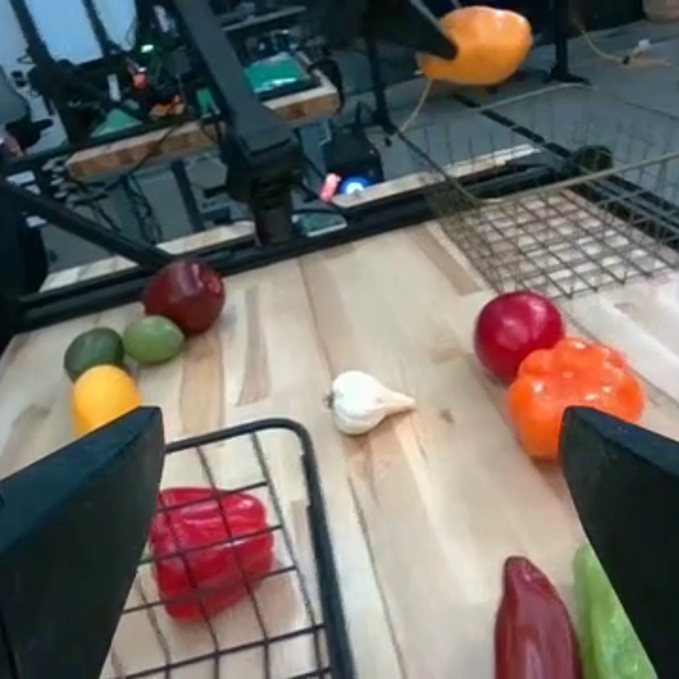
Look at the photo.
Which one, the tomato located at [521, 327] or the red chili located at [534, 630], is closer to the gripper's fingertips?
the red chili
If the robot picked up the garlic, would it need to carry it left or right to reach the red chili?
right
If the robot picked up the garlic and set it down at the red chili, would the object move farther from the camera or closer to the camera?
closer
